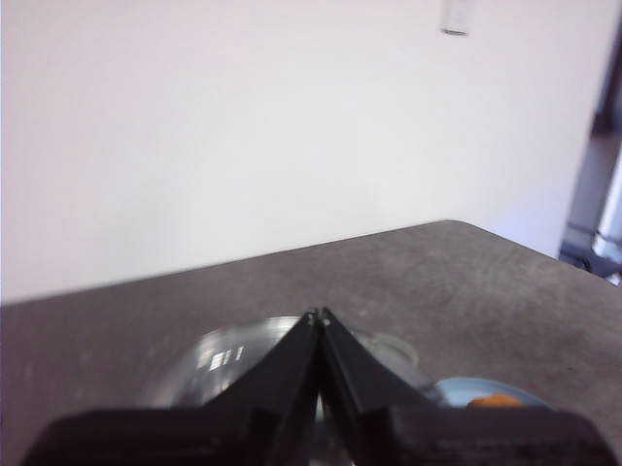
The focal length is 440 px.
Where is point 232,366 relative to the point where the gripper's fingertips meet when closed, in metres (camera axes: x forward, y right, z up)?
(0.279, -0.080, -0.097)

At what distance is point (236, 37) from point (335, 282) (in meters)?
0.471

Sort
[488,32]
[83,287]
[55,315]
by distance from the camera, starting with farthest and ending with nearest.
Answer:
[488,32] → [83,287] → [55,315]

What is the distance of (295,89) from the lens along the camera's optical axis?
0.846m

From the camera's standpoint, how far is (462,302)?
0.814m

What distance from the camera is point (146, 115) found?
72.2 cm

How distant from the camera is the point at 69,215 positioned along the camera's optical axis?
713 millimetres

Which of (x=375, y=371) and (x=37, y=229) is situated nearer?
(x=375, y=371)

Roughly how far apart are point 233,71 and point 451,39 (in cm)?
53.0

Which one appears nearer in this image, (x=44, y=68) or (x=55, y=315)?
(x=44, y=68)

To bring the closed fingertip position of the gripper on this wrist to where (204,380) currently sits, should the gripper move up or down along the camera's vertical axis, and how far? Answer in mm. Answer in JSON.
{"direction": "down", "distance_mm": 103}

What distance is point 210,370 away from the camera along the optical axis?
1.301 feet

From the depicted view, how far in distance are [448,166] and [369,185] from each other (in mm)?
259

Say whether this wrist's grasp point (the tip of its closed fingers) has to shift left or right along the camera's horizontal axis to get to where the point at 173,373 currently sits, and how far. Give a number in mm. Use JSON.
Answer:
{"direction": "left", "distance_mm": 123}

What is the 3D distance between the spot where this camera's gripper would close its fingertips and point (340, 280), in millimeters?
731

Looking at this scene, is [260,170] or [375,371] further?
[260,170]

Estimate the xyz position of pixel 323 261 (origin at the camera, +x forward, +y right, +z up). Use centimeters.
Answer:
(93.7, 1.0, -6.0)

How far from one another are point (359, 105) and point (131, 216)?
504 mm

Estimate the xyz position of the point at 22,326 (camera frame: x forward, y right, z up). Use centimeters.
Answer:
(64.8, -43.2, -13.6)

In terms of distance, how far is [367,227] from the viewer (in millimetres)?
1088

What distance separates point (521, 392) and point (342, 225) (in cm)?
56.5

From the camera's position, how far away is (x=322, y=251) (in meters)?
0.981

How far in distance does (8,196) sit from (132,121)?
0.212 m

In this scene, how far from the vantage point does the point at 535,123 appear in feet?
4.251

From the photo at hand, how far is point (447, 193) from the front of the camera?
1203 mm

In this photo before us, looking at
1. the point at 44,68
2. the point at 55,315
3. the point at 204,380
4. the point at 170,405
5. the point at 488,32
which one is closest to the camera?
the point at 170,405

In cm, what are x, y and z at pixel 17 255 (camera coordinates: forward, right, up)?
(69.3, -46.9, -3.5)
